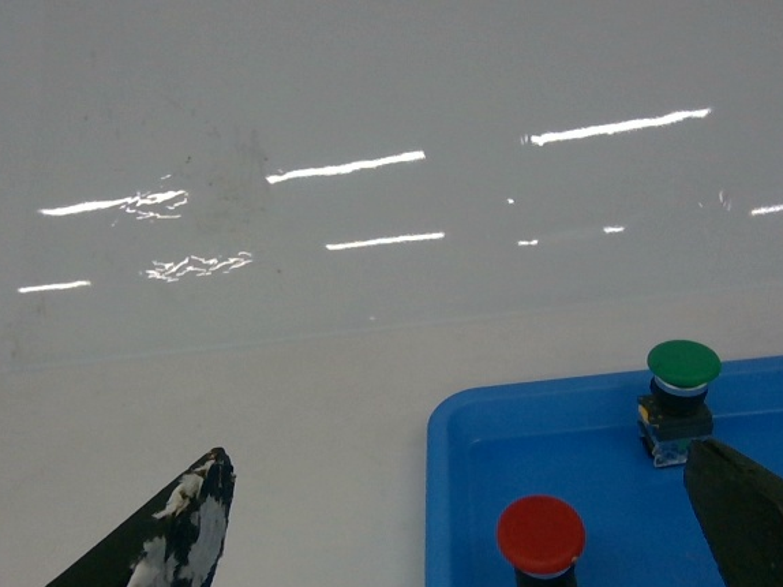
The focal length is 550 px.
- find the forward offset of the shallow blue tray at 558,437 from the fingertips along the gripper's pointing direction
Answer in cm. Roughly is fine.
- 21 cm or so.
- Q: fingertip offset to the red button at 540,531 in gripper frame in cm? Roughly is fine.
- I'd say 5 cm right, 12 cm down and 9 cm forward.
- Would you say the green button at 685,365 is less than 20 cm from the gripper's fingertips? Write 1 for yes and 0 for no.
- 0
